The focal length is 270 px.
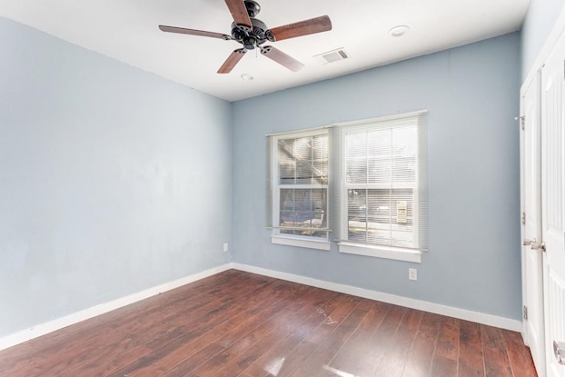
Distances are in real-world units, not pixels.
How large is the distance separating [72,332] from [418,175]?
3697 millimetres

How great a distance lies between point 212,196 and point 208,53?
204 centimetres

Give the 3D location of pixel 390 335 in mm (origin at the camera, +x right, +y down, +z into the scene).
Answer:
(946, 1292, 2400)

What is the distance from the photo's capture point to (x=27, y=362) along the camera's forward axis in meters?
2.09

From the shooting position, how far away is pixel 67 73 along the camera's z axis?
8.70 feet

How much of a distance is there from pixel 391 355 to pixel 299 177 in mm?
2366

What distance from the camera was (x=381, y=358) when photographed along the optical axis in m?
2.09

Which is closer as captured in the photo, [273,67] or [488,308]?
[488,308]

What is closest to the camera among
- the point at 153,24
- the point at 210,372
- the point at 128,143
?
the point at 210,372

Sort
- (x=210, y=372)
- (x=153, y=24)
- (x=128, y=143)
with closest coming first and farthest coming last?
(x=210, y=372)
(x=153, y=24)
(x=128, y=143)

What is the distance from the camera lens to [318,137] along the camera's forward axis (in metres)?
3.69

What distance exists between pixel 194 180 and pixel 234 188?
2.39 feet

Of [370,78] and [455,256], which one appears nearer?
[455,256]

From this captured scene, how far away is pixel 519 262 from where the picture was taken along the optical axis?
2.44 meters

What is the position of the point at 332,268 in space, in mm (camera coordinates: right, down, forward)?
(643, 1019, 3488)

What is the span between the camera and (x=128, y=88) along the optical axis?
3.15 metres

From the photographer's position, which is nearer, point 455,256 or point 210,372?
point 210,372

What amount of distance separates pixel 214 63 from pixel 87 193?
6.31ft

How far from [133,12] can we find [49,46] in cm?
100

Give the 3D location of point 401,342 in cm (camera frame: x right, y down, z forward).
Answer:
(101, 129, 230)

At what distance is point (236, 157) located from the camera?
14.6 ft

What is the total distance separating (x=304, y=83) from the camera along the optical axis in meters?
3.69

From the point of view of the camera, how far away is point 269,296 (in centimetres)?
330
